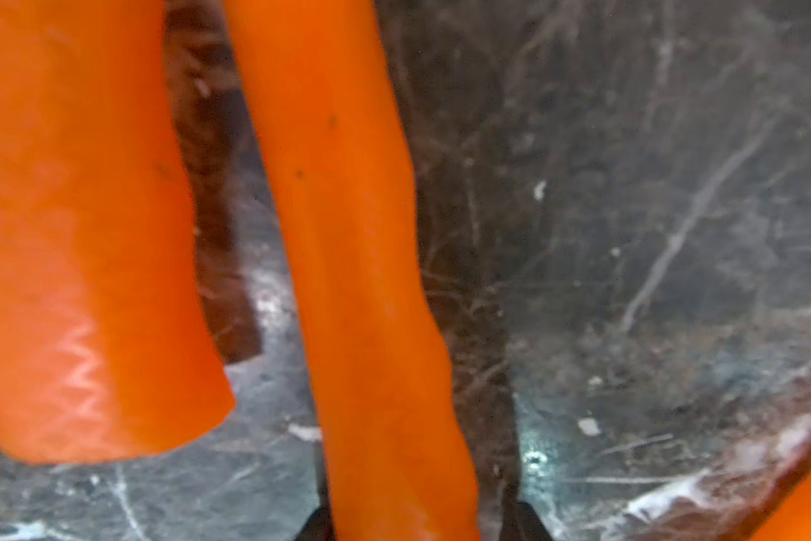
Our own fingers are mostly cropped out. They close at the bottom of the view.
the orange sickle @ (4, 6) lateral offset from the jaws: 0.041 m to the left.
